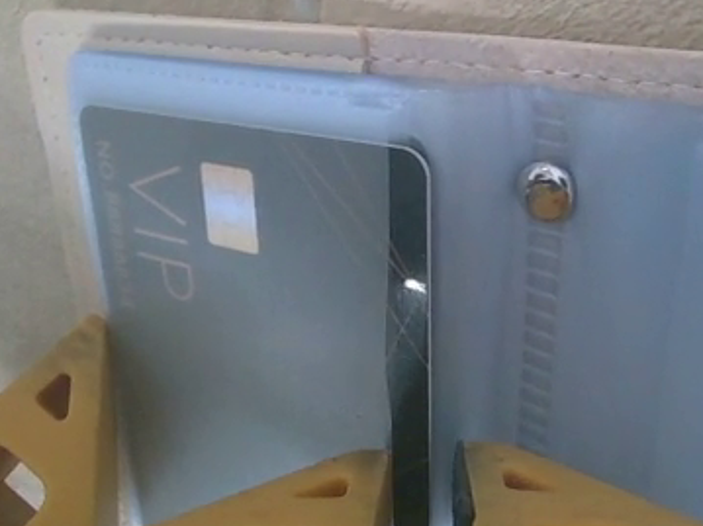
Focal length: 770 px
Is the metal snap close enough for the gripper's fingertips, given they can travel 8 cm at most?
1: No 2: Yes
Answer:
2
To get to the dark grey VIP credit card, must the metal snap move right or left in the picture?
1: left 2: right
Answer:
1
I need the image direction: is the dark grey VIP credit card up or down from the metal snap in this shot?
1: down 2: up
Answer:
1
